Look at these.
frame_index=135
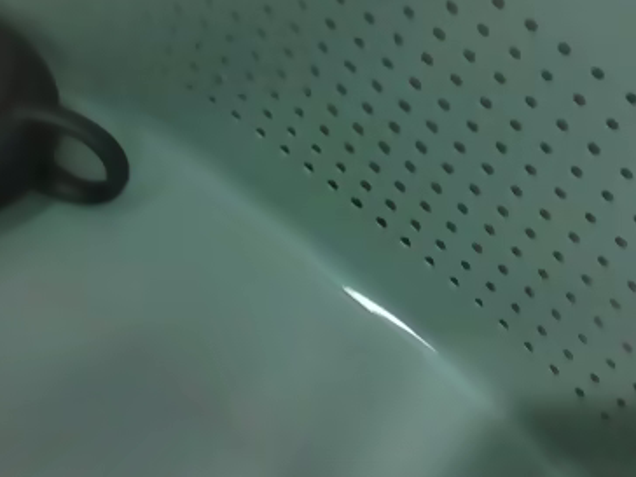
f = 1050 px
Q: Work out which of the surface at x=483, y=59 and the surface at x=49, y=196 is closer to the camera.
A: surface at x=483, y=59
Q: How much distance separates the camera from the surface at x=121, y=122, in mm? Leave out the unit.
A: 391
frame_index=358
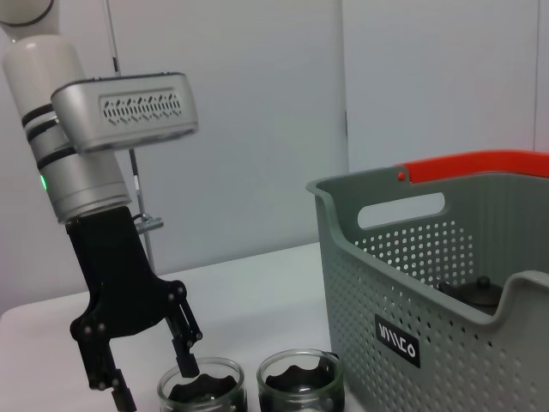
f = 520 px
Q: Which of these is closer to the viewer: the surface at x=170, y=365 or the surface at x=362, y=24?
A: surface at x=170, y=365
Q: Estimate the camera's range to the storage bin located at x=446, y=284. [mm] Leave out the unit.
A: 595
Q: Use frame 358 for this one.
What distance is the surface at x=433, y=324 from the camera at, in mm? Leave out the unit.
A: 340
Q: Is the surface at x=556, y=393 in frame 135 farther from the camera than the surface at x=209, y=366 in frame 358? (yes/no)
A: No.
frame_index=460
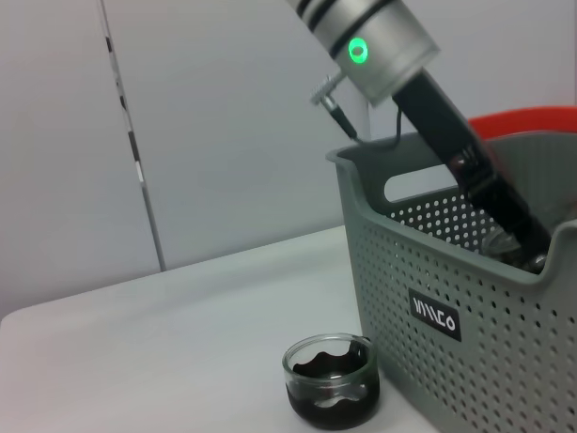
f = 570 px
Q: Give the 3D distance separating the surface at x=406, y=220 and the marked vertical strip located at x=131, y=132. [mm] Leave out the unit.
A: 445
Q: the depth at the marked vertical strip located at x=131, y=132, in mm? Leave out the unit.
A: 823
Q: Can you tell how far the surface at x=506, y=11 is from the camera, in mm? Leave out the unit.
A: 629
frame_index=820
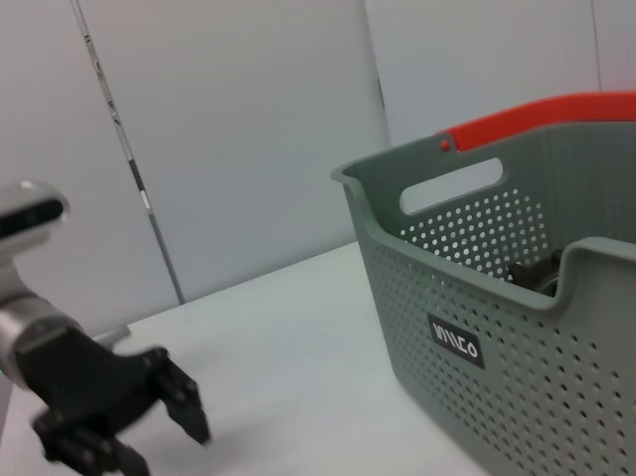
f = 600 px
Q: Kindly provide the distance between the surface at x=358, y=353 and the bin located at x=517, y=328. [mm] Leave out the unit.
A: 316
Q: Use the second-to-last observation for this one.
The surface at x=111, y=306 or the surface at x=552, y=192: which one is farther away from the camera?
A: surface at x=111, y=306
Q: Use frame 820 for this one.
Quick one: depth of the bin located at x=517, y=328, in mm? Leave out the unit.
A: 311
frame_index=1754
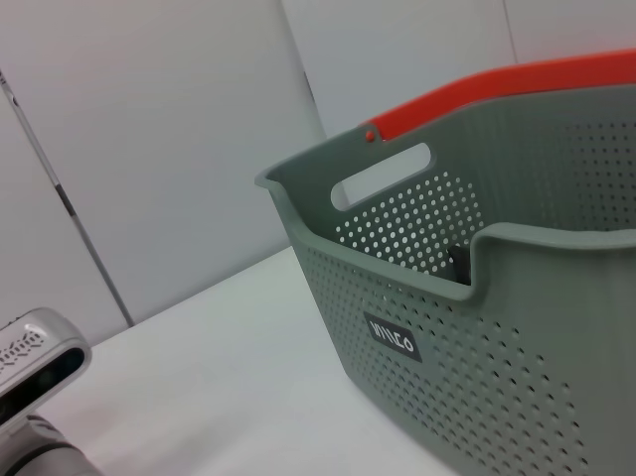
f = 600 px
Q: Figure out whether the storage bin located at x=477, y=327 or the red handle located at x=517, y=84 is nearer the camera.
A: storage bin
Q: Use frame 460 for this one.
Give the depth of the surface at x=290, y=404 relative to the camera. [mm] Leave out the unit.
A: 499
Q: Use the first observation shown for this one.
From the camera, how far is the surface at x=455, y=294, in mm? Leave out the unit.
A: 350
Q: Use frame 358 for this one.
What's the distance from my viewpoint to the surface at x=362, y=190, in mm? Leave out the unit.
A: 551
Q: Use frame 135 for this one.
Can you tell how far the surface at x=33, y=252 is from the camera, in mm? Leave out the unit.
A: 360
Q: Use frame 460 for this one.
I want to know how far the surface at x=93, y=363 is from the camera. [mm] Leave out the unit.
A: 627
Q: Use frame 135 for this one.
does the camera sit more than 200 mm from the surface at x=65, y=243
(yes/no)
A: Yes.
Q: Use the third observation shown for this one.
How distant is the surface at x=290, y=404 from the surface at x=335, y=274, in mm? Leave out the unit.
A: 280
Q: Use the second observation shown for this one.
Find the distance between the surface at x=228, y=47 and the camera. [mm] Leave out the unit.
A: 834
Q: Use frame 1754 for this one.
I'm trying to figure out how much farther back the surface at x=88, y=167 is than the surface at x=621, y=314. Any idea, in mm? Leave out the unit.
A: 579
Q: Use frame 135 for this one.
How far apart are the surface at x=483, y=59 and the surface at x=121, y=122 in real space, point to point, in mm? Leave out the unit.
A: 163
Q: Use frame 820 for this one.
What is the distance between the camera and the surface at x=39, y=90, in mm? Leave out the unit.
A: 752
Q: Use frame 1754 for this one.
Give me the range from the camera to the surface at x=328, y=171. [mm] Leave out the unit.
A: 524
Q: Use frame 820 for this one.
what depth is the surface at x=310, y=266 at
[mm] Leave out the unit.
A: 884
